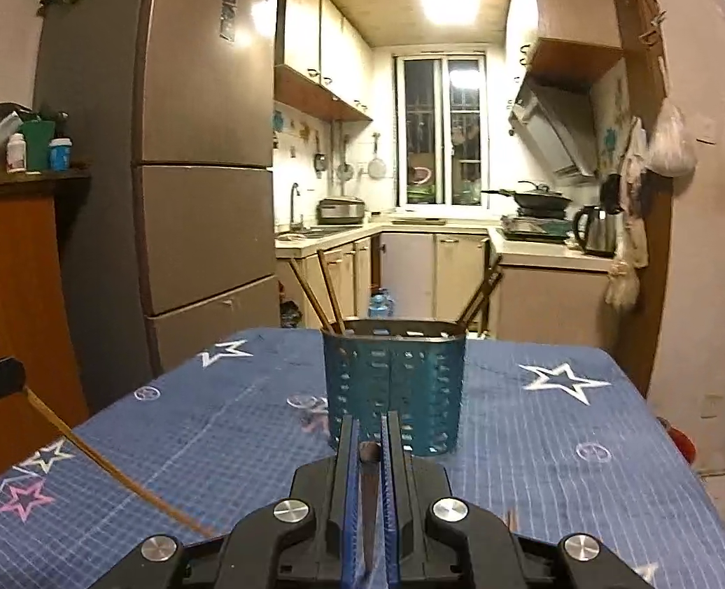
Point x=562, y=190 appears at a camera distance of 2.57 metres.
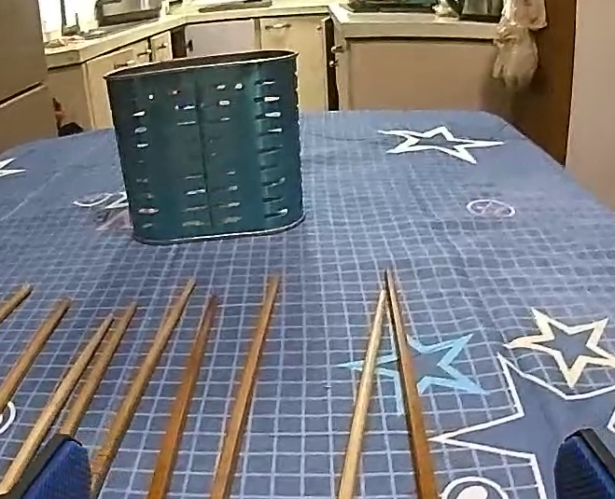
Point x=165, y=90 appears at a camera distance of 0.42 metres.
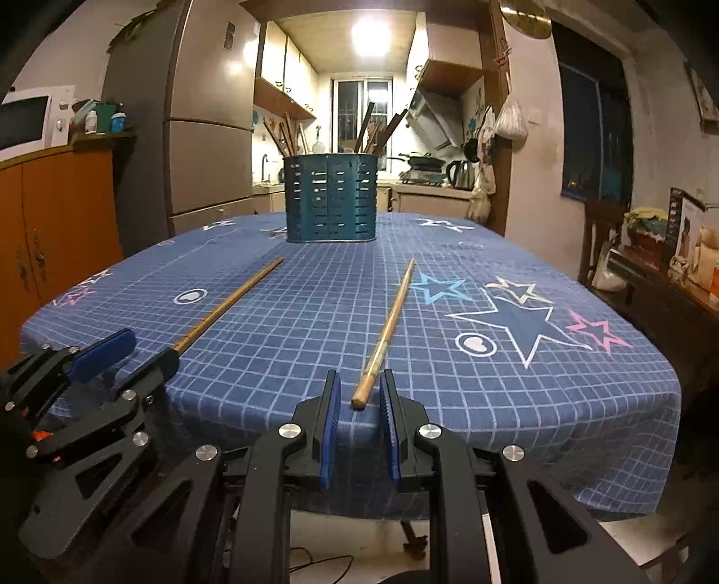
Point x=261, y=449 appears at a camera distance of 0.07 metres.
